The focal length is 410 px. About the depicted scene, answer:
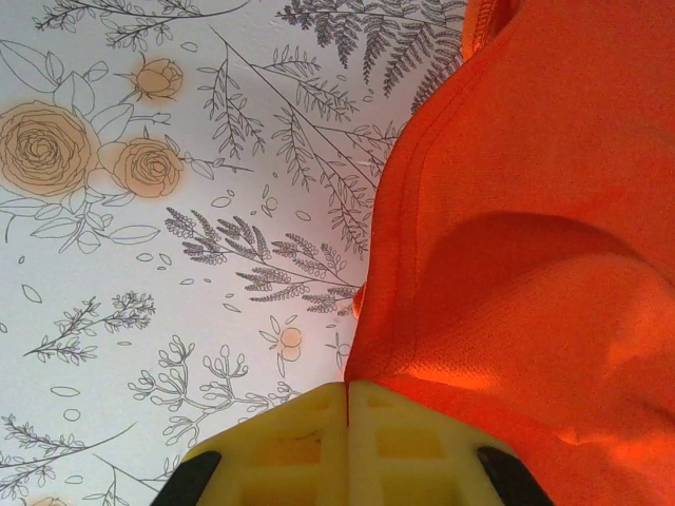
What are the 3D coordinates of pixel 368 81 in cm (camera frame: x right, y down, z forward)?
(1.4, -8.8, 20.9)

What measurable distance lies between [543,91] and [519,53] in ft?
0.079

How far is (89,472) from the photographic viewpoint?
0.609 ft

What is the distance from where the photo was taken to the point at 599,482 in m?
0.245

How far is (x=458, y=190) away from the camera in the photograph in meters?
0.208

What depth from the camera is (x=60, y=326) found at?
0.584 ft

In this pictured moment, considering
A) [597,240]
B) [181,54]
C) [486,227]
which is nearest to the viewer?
[181,54]

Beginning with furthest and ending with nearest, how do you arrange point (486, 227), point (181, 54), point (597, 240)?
point (597, 240)
point (486, 227)
point (181, 54)

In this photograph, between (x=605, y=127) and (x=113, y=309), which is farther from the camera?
(x=605, y=127)

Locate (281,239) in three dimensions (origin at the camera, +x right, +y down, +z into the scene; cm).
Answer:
(-2.9, -0.7, 20.2)

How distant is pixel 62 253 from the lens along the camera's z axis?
0.577 ft

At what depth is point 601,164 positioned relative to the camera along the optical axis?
0.232 meters

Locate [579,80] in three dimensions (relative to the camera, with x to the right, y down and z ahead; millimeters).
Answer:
(132, -96, 226)

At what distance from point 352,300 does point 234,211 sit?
7.4 centimetres

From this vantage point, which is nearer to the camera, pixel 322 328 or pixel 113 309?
pixel 113 309

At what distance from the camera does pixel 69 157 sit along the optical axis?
174mm

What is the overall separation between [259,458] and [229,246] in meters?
0.140

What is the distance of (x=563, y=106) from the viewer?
0.224 metres

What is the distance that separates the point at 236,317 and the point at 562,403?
182mm

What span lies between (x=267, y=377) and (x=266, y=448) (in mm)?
140

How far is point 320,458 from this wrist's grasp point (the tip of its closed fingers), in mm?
30

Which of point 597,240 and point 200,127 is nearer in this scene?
point 200,127

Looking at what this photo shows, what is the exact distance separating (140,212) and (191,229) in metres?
0.023

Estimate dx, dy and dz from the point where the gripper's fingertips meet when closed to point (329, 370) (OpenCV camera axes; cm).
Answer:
(-0.8, 2.7, 12.1)

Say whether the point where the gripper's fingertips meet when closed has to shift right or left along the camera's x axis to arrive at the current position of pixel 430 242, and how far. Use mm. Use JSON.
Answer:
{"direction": "right", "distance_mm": 42}

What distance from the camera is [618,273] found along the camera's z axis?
0.230m

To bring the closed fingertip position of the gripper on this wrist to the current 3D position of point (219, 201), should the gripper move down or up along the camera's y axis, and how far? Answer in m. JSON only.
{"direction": "up", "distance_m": 0.059}
